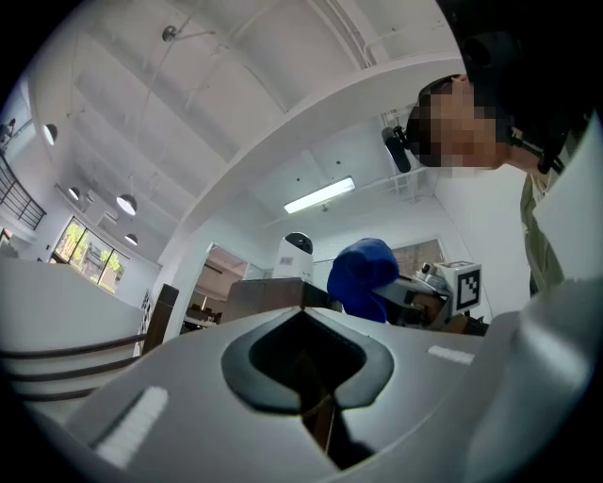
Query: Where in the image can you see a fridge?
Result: Not found.
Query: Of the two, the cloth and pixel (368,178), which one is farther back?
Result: Pixel (368,178).
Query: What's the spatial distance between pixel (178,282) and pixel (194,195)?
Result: 182 centimeters.
